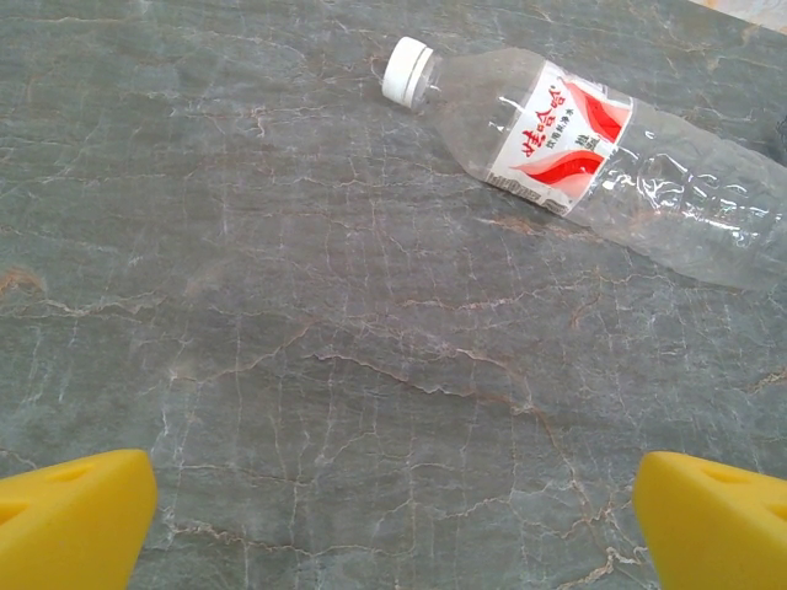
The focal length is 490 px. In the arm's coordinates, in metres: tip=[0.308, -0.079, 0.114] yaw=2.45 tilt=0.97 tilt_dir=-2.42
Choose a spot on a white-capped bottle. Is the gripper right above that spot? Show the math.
White-capped bottle: at (695, 202)
Going straight down, the gripper lands at: (336, 516)
Gap right in the image ≈ 0.158 m
Gap up in the image ≈ 0.134 m
Image right, in the arm's axes = (cos(yaw), sin(yaw)) = (cos(2.45), sin(2.45)) = (-0.770, 0.638)
Image up, in the arm's axes = (-sin(yaw), cos(yaw)) = (-0.638, -0.770)
Move = gap right × image right + gap up × image up = 0.158 × (-0.770, 0.638) + 0.134 × (-0.638, -0.770) = (-0.207, -0.002) m
New position = tip + move = (0.308, -0.079) + (-0.207, -0.002) = (0.101, -0.081) m
Distance to move = √((-0.207)² + (-0.002)²) = 0.207 m
Lined up (within 0.02 m)? 0.207 ≥ 0.02, so no
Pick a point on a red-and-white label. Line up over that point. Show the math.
Red-and-white label: at (569, 128)
Going straight down, the gripper lands at: (336, 516)
Gap right in the image ≈ 0.093 m
Gap up in the image ≈ 0.162 m
Image right, in the arm's axes = (cos(yaw), sin(yaw)) = (cos(2.45), sin(2.45)) = (-0.770, 0.638)
Image up, in the arm's axes = (-sin(yaw), cos(yaw)) = (-0.638, -0.770)
Move = gap right × image right + gap up × image up = 0.093 × (-0.770, 0.638) + 0.162 × (-0.638, -0.770) = (-0.175, -0.065) m
New position = tip + move = (0.308, -0.079) + (-0.175, -0.065) = (0.133, -0.144) m
Distance to move = √((-0.175)² + (-0.065)²) = 0.187 m
Lined up to begin with (within 0.02 m)? 0.187 ≥ 0.02, so no
